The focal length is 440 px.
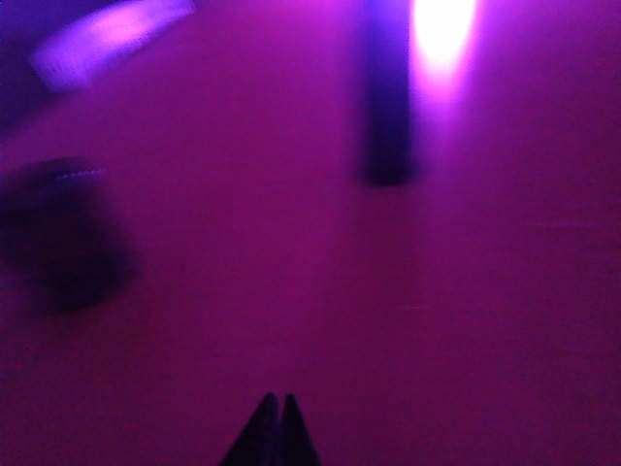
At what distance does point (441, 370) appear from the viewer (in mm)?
272

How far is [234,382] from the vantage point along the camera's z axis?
290 millimetres

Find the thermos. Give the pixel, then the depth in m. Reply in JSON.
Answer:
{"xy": [388, 108], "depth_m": 0.389}

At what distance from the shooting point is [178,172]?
0.523 m

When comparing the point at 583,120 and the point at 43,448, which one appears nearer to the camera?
the point at 43,448

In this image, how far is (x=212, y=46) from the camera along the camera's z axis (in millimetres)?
906

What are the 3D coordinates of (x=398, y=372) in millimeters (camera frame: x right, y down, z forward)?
(51, 88, 276)

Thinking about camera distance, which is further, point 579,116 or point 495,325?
point 579,116

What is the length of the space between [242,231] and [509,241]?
23.1 cm

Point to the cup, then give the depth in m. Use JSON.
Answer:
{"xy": [58, 238], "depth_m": 0.327}

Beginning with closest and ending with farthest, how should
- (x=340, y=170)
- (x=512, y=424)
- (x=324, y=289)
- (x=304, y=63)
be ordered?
1. (x=512, y=424)
2. (x=324, y=289)
3. (x=340, y=170)
4. (x=304, y=63)

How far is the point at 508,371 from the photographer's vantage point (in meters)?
0.264

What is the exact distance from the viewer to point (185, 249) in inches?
15.98

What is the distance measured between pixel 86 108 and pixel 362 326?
0.666m

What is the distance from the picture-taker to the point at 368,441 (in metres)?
0.246

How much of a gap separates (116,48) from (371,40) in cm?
82.0

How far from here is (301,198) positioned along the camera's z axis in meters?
0.439

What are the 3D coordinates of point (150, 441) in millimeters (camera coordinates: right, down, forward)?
(-100, 126, 268)

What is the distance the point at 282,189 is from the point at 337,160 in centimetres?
7.2
